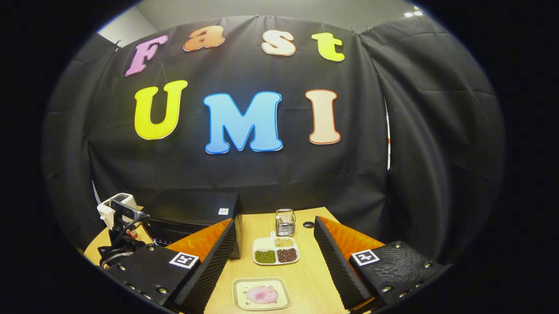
The distance from the camera to the spot at pixel 267,163 comes out to 69.7 centimeters.
The distance from the camera to the spot at pixel 314,48 comes out to 67.5 centimeters.
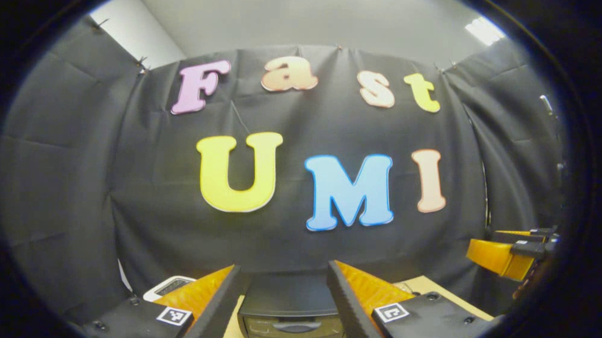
The distance from the camera to the black electric oven near 291,317 comes out to 32.6 centimeters.
The distance from the camera to the spot at pixel 391,96 comes out to 86.2 centimeters.
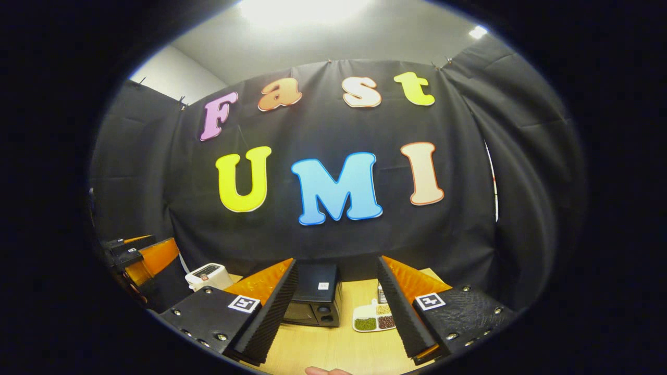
The distance from the camera to the white toaster near 208,276 comes out to 45.7 centimeters.
The distance from the camera to the oven near 315,294 comes out to 38.5 centimeters.
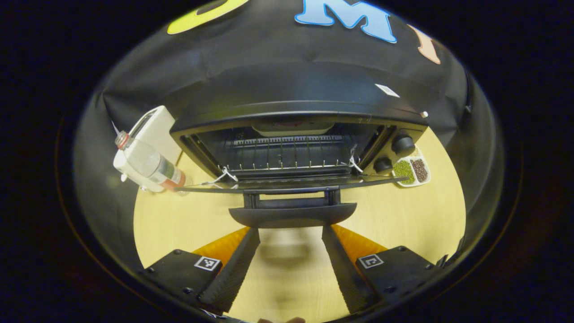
The distance from the camera to the handle near 292,214 comes out to 10.5 centimeters.
The distance from the camera to the oven near 296,134 comes out to 26.1 centimeters.
